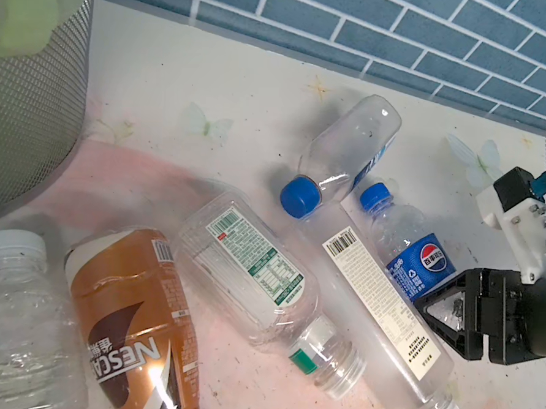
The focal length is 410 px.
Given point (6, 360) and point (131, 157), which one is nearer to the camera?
point (6, 360)

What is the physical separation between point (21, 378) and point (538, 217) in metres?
0.37

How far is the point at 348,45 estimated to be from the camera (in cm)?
53.8

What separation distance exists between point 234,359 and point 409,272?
163mm

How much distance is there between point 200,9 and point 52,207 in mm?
267

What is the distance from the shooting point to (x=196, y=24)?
50.0 cm

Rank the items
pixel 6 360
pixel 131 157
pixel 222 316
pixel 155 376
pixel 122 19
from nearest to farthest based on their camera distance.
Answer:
pixel 155 376
pixel 6 360
pixel 222 316
pixel 131 157
pixel 122 19

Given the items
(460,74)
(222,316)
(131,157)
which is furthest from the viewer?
(460,74)

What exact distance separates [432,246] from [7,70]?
306mm

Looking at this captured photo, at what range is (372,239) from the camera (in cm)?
42.0

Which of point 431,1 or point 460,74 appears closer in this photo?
point 431,1

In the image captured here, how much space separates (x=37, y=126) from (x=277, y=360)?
214 mm

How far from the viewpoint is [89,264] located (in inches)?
10.82

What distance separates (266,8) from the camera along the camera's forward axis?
49.8 cm

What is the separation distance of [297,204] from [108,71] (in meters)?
0.20

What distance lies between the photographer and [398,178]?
47.5 cm

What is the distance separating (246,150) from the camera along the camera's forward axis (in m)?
0.42

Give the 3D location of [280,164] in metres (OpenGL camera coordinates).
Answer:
(0.012, 0.035, -0.428)

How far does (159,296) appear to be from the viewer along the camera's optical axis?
0.27 meters

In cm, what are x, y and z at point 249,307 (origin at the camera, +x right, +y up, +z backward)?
(-1.3, -6.7, -29.2)

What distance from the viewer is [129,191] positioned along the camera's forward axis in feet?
1.21

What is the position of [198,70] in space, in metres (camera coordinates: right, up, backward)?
(-0.066, 0.121, -0.451)

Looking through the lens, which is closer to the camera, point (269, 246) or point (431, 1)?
point (269, 246)
